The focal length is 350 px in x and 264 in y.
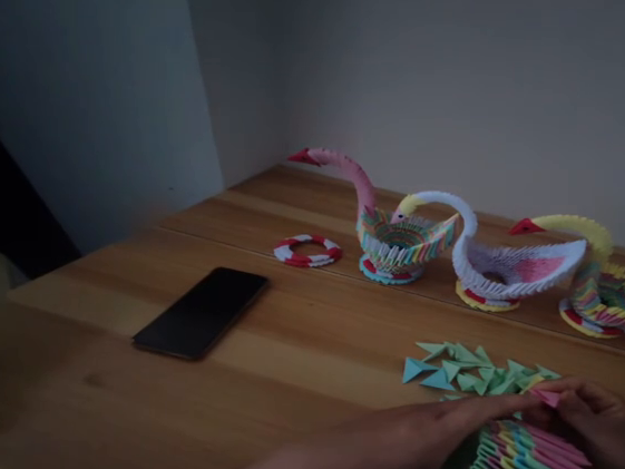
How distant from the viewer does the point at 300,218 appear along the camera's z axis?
2.210ft

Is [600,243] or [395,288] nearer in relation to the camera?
[600,243]

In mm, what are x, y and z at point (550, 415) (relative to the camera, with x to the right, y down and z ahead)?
(166, 168, 195)

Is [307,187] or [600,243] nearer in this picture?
[600,243]

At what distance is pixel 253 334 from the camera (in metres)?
0.41

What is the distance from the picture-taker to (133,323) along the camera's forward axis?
1.371 ft

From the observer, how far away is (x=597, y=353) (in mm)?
377

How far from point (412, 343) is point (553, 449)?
0.761 feet

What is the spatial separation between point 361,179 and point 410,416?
356mm

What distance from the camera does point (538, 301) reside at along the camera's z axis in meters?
0.48

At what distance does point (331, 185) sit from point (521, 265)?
18.04 inches

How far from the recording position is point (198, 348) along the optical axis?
386 mm

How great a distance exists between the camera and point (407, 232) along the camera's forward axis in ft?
1.74

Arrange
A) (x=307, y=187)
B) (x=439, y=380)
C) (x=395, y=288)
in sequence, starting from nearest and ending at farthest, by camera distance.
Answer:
(x=439, y=380) → (x=395, y=288) → (x=307, y=187)

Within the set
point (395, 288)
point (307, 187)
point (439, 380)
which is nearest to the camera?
point (439, 380)

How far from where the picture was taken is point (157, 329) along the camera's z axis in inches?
16.12

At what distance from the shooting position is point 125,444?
11.18 inches

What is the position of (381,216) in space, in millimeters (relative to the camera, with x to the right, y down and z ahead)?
(102, -36, 516)

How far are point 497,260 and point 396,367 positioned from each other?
0.856 feet

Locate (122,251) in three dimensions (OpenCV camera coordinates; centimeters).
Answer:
(-26.0, 3.7, 56.4)

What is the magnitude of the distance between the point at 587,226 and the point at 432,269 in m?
0.24

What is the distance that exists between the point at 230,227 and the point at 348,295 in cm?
27.4
